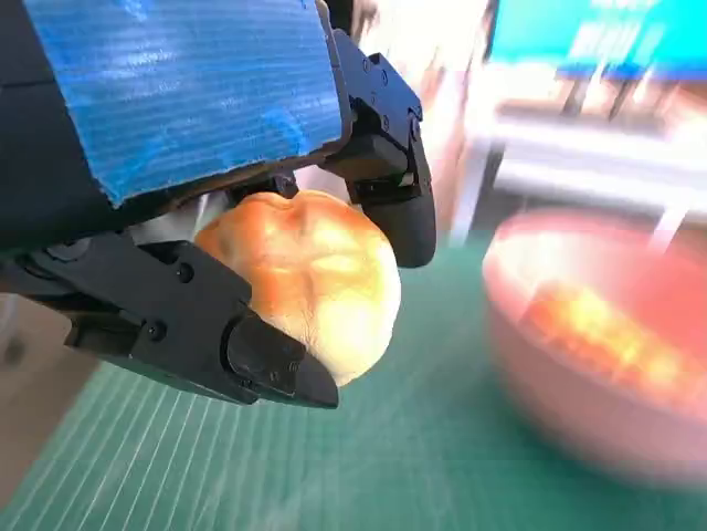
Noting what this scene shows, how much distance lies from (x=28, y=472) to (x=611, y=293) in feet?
1.28

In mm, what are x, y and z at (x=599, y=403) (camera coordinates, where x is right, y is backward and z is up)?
(112, -194, -61)

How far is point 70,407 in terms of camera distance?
0.801 feet

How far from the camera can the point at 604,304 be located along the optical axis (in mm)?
337

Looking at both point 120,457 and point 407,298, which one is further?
point 407,298

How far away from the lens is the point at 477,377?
0.31 meters

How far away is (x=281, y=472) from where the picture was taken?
8.87 inches

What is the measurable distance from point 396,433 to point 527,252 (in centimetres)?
16.9

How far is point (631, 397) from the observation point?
183 millimetres

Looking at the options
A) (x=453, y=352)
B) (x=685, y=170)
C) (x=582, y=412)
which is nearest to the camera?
(x=582, y=412)

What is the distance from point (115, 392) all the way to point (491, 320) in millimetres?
224

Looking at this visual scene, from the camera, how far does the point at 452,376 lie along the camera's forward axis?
304 millimetres

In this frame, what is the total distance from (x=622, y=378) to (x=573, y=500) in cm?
9.1

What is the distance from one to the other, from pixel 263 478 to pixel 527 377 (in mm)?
144

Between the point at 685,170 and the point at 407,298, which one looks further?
the point at 685,170

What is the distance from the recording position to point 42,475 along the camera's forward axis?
209mm

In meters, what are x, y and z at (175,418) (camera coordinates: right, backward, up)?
(-0.101, -0.246, -0.086)

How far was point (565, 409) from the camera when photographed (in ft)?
0.69

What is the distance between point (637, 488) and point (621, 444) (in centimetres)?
6.7

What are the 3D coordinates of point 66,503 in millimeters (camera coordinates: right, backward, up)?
(-133, -200, -110)

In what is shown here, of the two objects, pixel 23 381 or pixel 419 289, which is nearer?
pixel 23 381

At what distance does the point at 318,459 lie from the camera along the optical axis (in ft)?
0.77

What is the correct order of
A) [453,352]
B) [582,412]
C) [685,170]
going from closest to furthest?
[582,412] → [453,352] → [685,170]
